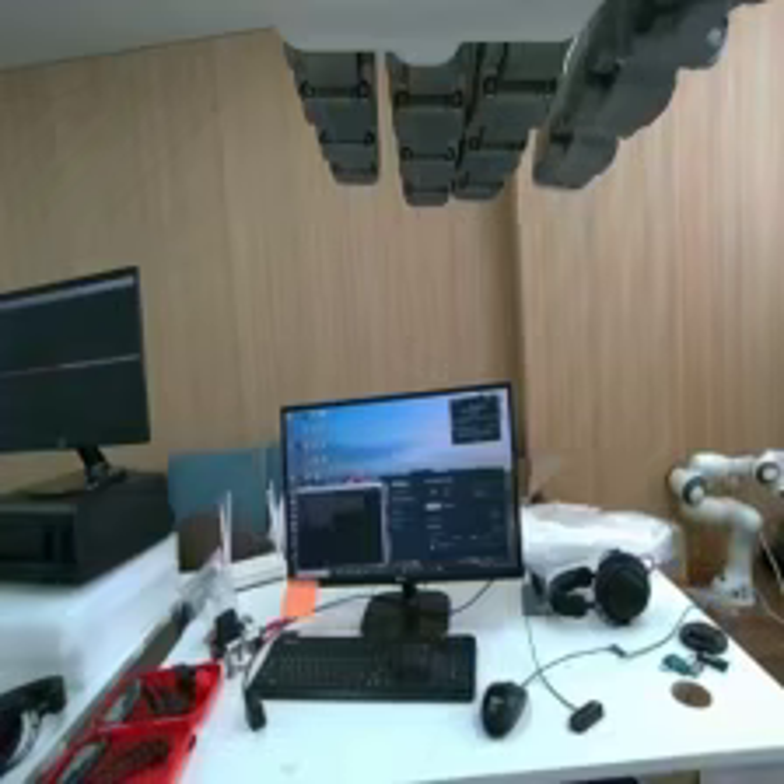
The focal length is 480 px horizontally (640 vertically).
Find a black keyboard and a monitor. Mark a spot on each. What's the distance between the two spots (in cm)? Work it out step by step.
Black keyboard: pixel (295, 666), depth ≈ 98.5 cm
Monitor: pixel (71, 358), depth ≈ 121.0 cm
Offset in the image plane ≈ 78.9 cm
Depth offset = 121.0 − 98.5 = 22.5 cm
Straight-line distance = √(offset in the image plane² + depth offset²) = √(78.9² + 22.5²) = 82.0 cm
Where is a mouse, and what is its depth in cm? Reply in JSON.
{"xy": [505, 705], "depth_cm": 78.9}
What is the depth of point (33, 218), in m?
2.934
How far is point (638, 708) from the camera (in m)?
0.792
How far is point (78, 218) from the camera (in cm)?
291.5
